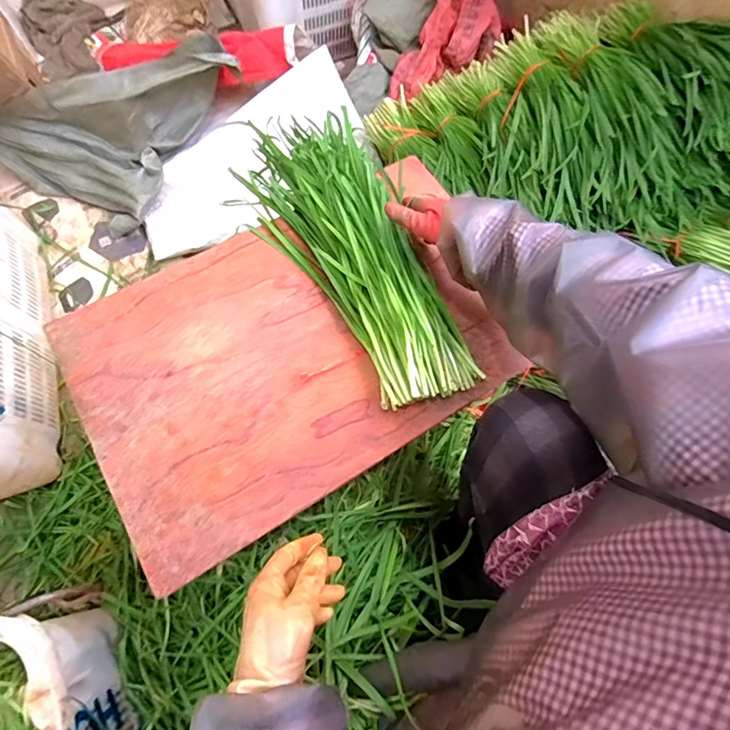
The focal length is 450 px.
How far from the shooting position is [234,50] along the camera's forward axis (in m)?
1.067

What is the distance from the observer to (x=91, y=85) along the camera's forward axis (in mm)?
991

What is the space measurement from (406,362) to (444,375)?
0.052 meters

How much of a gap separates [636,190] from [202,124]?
3.380 ft

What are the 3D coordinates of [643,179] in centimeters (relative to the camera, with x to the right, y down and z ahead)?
(49.5, -32.9, 79.9)

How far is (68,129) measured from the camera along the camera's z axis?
3.451 ft

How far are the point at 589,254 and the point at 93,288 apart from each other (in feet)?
3.288

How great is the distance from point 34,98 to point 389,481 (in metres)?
1.129

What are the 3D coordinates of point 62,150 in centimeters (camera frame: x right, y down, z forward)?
(-70.6, -50.2, 104.8)

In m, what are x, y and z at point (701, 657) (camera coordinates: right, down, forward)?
(0.160, 0.139, 0.213)

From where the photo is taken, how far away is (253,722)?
30.7cm

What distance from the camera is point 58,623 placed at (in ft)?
1.782

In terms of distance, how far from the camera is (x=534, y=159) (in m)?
0.869

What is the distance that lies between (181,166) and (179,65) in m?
0.211

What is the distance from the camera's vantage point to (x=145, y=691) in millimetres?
600

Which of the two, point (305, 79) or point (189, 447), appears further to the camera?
point (305, 79)

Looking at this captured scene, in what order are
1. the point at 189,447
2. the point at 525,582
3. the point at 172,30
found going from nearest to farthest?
the point at 525,582
the point at 189,447
the point at 172,30

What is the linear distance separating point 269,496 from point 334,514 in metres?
0.097

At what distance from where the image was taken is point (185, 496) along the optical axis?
52.0 centimetres

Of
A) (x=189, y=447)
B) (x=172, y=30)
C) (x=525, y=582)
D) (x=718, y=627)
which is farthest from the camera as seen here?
(x=172, y=30)

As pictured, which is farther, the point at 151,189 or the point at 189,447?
the point at 151,189

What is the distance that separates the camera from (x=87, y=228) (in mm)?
1054

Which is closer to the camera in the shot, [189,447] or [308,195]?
[189,447]
